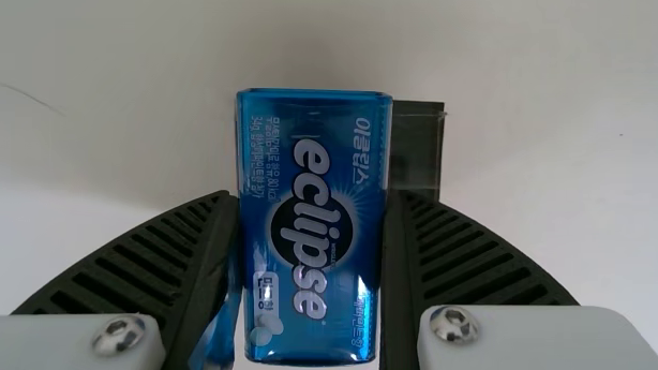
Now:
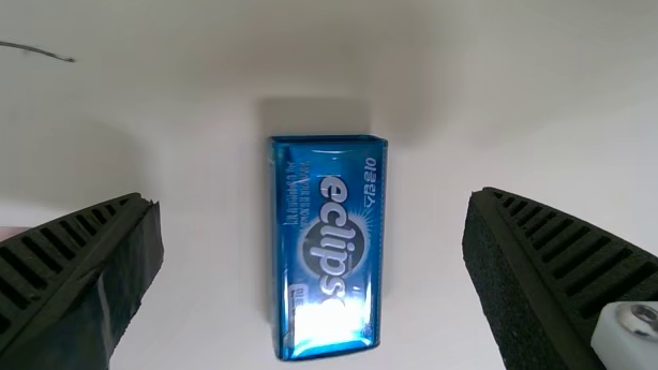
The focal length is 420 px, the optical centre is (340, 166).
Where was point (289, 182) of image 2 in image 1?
moved
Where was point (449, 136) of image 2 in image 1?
out of view
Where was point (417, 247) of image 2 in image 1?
out of view
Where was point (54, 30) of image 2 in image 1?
out of view
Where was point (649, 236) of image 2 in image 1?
out of view
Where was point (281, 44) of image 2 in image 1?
out of view
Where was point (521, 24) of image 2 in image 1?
out of view
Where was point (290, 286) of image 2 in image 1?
moved
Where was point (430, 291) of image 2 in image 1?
out of view
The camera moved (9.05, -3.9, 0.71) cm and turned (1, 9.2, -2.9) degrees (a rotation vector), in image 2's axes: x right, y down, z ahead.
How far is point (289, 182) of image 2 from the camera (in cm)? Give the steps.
Match in image 1: it moved, so can't triangulate
Depth by eye ≈ 12.5 cm
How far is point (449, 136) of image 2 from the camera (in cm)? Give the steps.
Match in image 1: out of view, so can't triangulate
Depth by eye ≈ 15.7 cm
